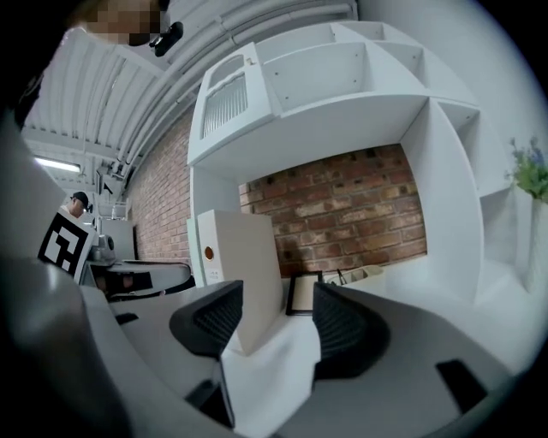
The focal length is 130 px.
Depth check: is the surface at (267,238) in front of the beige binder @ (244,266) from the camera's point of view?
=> No
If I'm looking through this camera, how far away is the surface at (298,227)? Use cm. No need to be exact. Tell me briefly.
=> The z-distance from the camera to the surface at (298,227) is 54 cm.
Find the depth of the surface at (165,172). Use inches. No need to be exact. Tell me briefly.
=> Measured from the camera, the surface at (165,172) is 40 in away.
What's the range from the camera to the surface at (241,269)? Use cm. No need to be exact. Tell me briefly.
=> From the lens, the surface at (241,269) is about 26 cm away.
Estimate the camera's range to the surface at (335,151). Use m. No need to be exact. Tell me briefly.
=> The estimated depth of the surface at (335,151) from the camera is 0.41 m.
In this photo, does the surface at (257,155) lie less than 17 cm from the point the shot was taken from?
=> No
